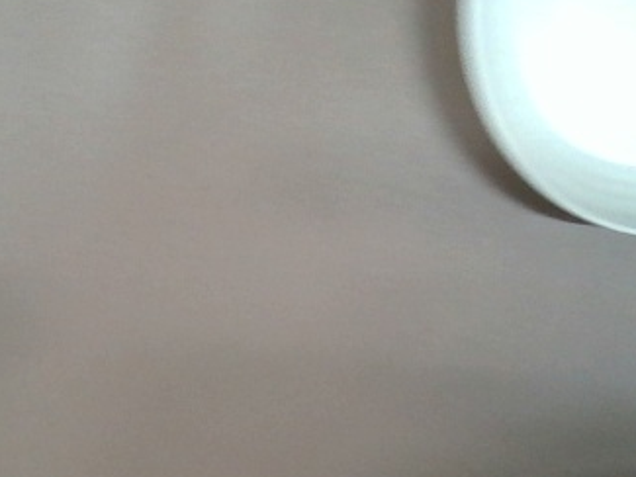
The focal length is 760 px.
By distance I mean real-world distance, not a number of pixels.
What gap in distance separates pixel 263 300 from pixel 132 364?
0.226 feet

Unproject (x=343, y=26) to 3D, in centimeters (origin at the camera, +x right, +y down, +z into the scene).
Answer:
(0.9, -9.0, 34.0)

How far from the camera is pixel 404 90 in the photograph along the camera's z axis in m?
0.349

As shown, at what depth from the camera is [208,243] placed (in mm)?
344

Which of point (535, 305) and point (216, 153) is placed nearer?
point (216, 153)

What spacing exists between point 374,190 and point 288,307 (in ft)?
0.217

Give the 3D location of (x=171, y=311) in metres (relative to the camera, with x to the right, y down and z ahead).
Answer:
(-0.068, 0.034, 0.346)

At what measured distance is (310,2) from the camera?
0.336 m

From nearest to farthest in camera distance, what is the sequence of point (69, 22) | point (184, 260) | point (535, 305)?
1. point (69, 22)
2. point (184, 260)
3. point (535, 305)

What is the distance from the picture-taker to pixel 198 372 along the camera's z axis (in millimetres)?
353

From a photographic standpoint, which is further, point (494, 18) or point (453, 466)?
point (453, 466)

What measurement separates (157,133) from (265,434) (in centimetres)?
15.2

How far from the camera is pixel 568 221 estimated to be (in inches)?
14.65

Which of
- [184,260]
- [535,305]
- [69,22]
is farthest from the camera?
[535,305]

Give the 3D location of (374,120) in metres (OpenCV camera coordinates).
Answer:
(0.024, -0.051, 0.348)

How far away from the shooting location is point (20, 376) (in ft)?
1.108

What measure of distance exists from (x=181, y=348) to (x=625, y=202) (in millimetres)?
208

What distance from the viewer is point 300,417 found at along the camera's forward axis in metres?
0.365

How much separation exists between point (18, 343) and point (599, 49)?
28.6 centimetres

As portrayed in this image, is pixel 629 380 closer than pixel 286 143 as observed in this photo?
No

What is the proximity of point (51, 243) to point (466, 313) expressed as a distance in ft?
0.644

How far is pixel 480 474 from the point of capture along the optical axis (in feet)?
1.268

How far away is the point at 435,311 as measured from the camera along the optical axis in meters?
0.368
